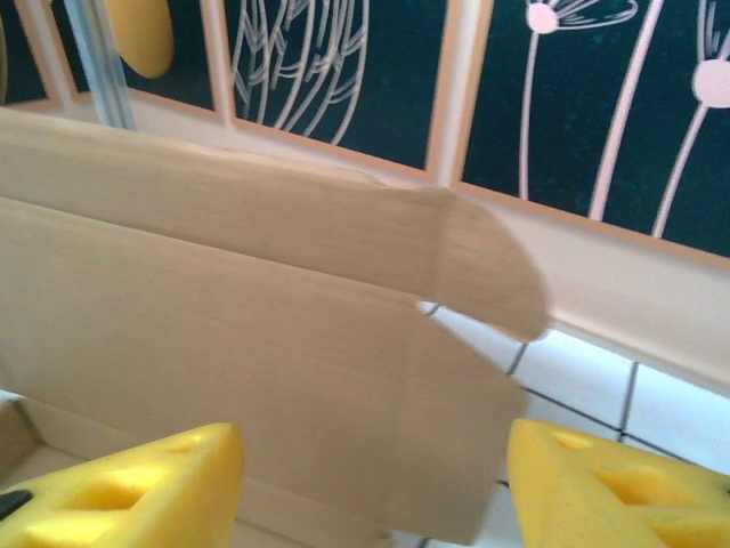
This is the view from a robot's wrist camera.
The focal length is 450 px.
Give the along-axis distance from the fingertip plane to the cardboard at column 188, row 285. 10.4 centimetres.
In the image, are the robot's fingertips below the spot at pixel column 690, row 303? Yes.
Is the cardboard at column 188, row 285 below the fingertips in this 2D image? No.
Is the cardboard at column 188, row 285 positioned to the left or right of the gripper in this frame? Left.
